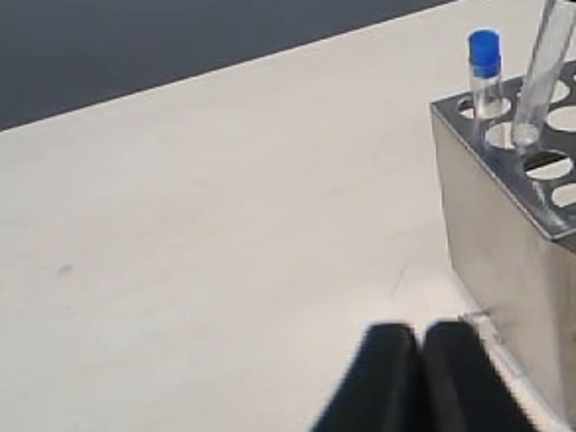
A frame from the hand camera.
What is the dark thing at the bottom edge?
The gripper's fingers
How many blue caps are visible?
One
Estimate the distance from the camera to the point at <484, 89>. In mm, please. Tell me briefly.
Its depth is about 376 millimeters.
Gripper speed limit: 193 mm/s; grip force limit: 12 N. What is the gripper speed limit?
193 mm/s
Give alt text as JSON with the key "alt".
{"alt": "A metal rack holding clear tubes on a pale tabletop, with dark gripper fingers at the bottom edge"}
